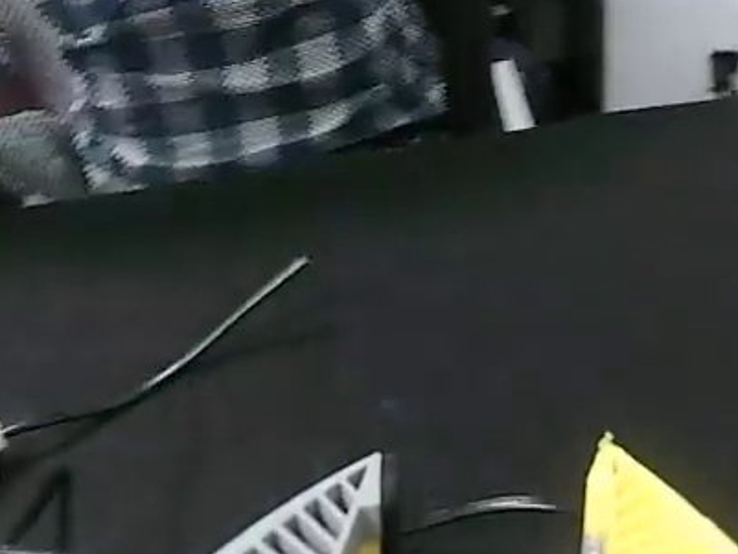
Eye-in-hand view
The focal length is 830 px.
closer one? the point at <670, 418> / the point at <190, 415>

the point at <670, 418>

What's the distance to the point at <663, 24> from the camera position?

60.3 inches

How far does the point at <229, 129> lie from the point of view of this shot?

22.5 inches

How distant is the point at <229, 129> from the point at <190, 415>?

12.0 inches

